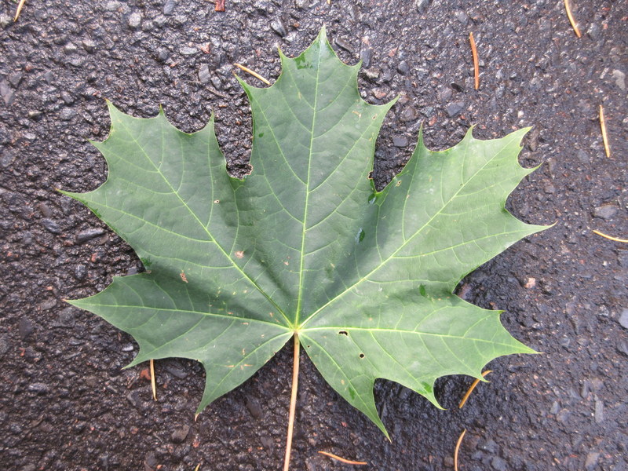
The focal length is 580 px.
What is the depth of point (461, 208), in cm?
19.0
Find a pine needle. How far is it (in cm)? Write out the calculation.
Position in the image: (475, 60)
Opposite edges: (471, 33), (478, 88)
Size in the image = sqrt((478 - 471)**2 + (88 - 33)**2) = 55 px
Physical size ~ 2.2 cm
Distance from the camera = focal length * physical size / size in the image = 580 * 2.2 / 55 = 23.2 cm
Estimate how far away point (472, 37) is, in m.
0.234
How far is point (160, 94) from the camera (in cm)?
22.5
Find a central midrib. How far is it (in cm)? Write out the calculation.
Position in the image: (308, 186)
Opposite edges: (296, 327), (322, 45)
Size in the image = sqrt((322 - 296)**2 + (327 - 45)**2) = 283 px
Physical size ~ 9.8 cm
Distance from the camera = focal length * physical size / size in the image = 580 * 9.8 / 283 = 20.1 cm
